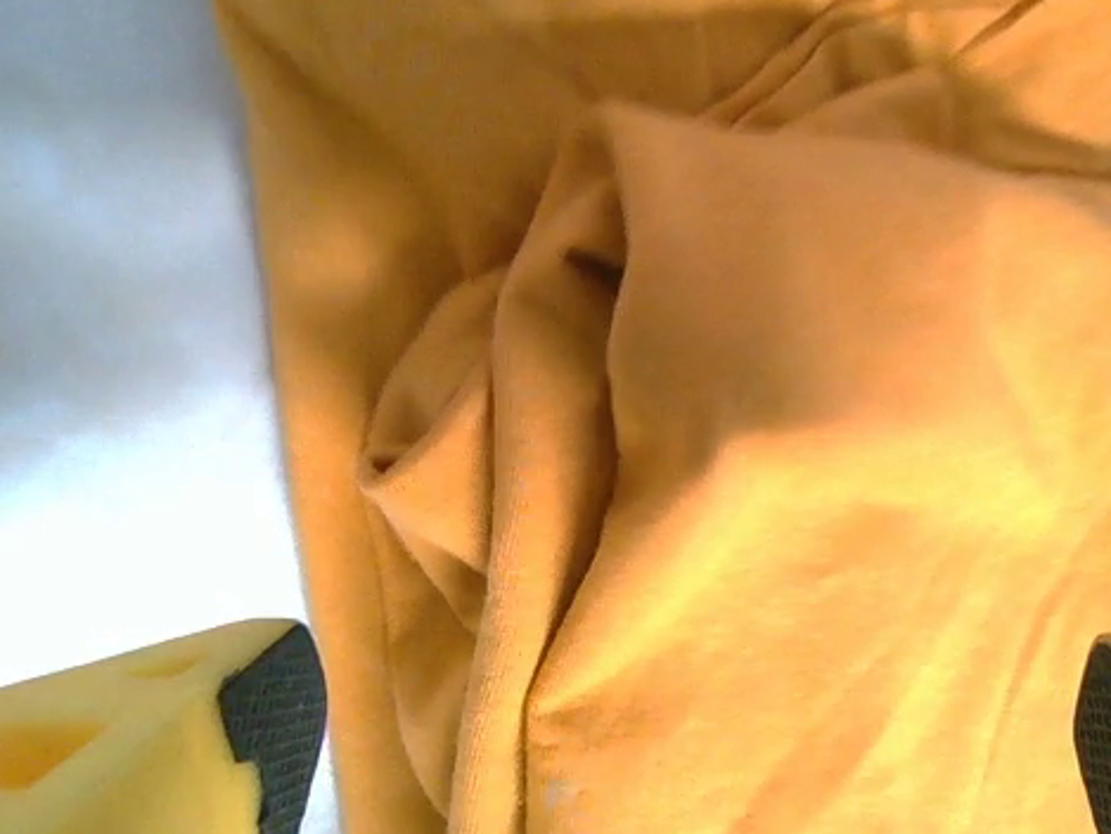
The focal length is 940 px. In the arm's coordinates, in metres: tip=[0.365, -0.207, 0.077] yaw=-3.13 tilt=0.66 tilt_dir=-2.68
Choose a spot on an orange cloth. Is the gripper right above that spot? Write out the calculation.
Orange cloth: pixel (768, 370)
Going straight down, the gripper lands at: (586, 583)
Gap right in the picture ≈ 0.020 m
Gap up in the picture ≈ 0.025 m
Picture right, in the arm's axes = (cos(yaw), sin(yaw)) = (cos(-3.13), sin(-3.13)) = (-1.000, -0.012)
Picture up, in the arm's axes = (-sin(yaw), cos(yaw)) = (0.012, -1.000)
Move = gap right * picture right + gap up * picture up = 0.020 * (-1.000, -0.012) + 0.025 * (0.012, -1.000) = (-0.020, -0.025) m
Target = tip + move = (0.365, -0.207) + (-0.020, -0.025) = (0.345, -0.232) m
Distance to move = sqrt((-0.020)^2 + (-0.025)^2) = 0.032 m
Lined up (within 0.02 m)? 0.032 >= 0.02, so no
